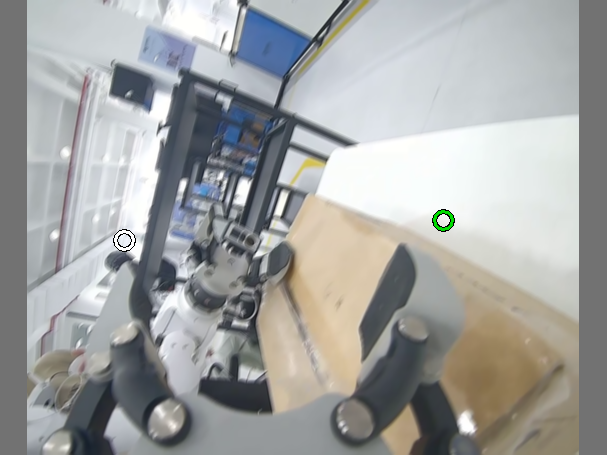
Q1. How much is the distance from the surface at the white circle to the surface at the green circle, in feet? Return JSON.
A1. {"value_ft": 19.3}

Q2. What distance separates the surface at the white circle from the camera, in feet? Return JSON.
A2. {"value_ft": 15.7}

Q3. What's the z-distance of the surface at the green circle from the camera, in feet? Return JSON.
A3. {"value_ft": 1.2}

